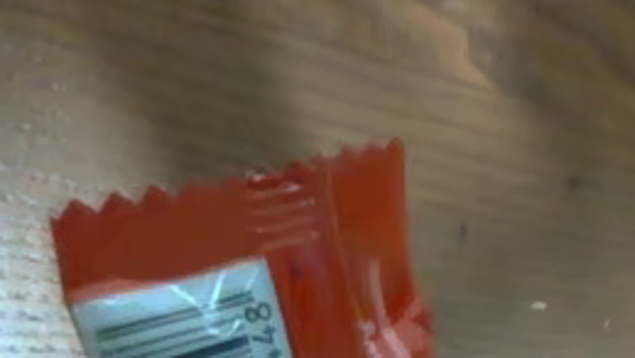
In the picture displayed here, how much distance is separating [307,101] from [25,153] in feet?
0.18

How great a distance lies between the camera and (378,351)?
69 mm

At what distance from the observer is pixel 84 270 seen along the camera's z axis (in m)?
0.06

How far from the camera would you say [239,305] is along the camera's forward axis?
2.49 inches

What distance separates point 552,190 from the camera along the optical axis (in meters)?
0.21

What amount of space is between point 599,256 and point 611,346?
0.03 metres

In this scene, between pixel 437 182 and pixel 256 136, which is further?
pixel 437 182

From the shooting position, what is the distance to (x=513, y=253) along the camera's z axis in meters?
0.21

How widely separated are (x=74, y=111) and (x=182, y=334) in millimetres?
96

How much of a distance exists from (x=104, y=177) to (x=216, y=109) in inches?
1.00

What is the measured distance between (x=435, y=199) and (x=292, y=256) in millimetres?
131

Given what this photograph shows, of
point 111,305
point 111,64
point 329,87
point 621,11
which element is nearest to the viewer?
point 111,305

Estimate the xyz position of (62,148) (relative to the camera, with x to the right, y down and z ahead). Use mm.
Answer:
(-46, -6, 150)

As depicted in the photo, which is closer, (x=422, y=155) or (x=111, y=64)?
(x=111, y=64)

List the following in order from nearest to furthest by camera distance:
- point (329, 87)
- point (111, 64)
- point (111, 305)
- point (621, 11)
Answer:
point (111, 305) → point (111, 64) → point (329, 87) → point (621, 11)

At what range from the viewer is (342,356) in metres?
0.07

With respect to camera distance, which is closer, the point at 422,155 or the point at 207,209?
the point at 207,209

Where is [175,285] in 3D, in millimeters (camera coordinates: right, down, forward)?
(-11, 8, 62)

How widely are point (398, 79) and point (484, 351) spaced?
0.264 feet

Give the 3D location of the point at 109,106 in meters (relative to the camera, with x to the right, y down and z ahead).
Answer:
(-0.038, -0.013, 0.152)

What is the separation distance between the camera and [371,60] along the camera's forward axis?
175 mm

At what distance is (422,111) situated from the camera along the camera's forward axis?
0.18 meters

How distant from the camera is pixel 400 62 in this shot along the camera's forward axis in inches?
7.05
